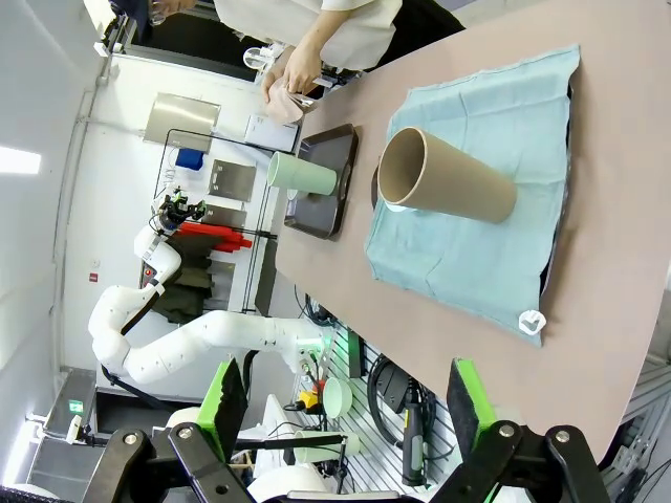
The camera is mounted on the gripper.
[request] Can you tell how much farther the camera is from pixel (179, 26) than from pixel (41, 145)?
[reply] 103.1 centimetres
[request] how far is it pixel (241, 206) to pixel (41, 145)
[reply] 232.2 centimetres
[request] Compute the depth of pixel (509, 262) in camera coordinates.
[reply] 42.3 centimetres
[request] checking depth order, pixel (365, 485) or pixel (241, 206) nearer the camera?
[reply] Pixel (365, 485)
[request] From this vantage point, how far off is pixel (440, 314)?
[reply] 54.3 centimetres
[request] Checking: how far is pixel (509, 262) from pixel (365, 356)?
[reply] 62.3 centimetres
[request] Estimate the camera's range to pixel (365, 356).
[reply] 97.7 centimetres
